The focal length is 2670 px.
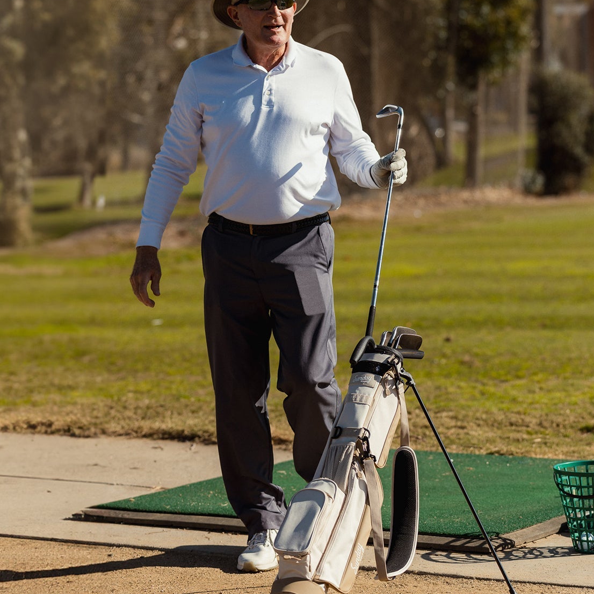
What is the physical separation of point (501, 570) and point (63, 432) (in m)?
7.43

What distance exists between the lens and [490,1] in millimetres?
55123

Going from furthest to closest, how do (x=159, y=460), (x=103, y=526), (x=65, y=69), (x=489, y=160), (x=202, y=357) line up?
(x=489, y=160)
(x=65, y=69)
(x=202, y=357)
(x=159, y=460)
(x=103, y=526)

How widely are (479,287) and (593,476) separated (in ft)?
65.5

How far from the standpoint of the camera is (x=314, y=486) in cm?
851

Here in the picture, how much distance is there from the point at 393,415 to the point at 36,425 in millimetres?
7715

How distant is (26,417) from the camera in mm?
17186

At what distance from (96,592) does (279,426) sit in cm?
645

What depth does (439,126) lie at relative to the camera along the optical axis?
174ft

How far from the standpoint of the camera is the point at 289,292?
974cm

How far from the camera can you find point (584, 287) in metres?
29.4

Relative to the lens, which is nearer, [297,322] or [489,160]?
[297,322]

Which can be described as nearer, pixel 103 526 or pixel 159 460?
pixel 103 526

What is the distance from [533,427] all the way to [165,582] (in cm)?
619

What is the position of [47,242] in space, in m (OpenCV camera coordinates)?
(-3.67, -0.80, 39.35)

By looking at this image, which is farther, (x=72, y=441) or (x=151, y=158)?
(x=151, y=158)

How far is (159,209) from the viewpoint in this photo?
1035 cm

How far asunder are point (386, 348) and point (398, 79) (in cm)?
4088

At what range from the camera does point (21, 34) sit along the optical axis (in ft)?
126

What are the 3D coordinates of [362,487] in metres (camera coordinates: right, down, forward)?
(0.21, 0.62, 8.75)

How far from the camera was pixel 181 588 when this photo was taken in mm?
9605

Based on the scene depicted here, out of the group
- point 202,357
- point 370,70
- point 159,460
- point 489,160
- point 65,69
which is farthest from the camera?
point 489,160

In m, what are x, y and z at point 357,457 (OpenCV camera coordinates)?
(0.20, 0.52, 8.72)
